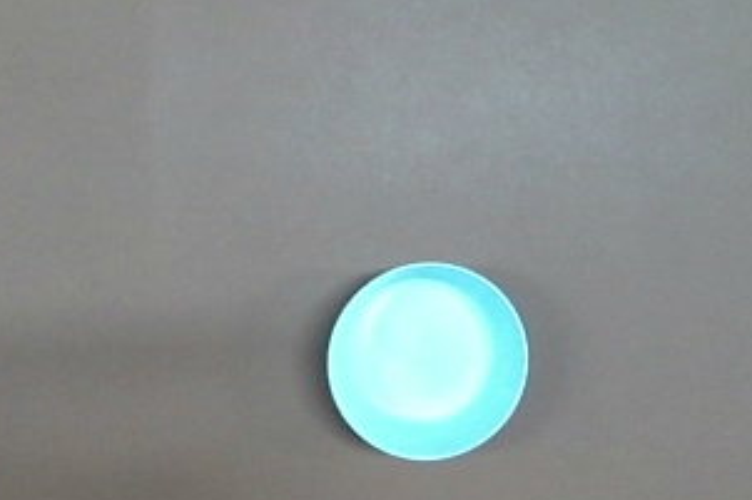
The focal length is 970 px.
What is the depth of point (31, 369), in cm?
62.0
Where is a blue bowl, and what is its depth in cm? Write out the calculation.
Pixel: (432, 361)
Endpoints: (327, 361), (529, 361)
Apparent size = 529 - 327 = 202 px
True size ≈ 12.1 cm
Depth = focal length · true size / apparent size = 970 · 12.1 / 202 = 58.1 cm
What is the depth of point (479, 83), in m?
0.583
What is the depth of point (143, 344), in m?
0.616
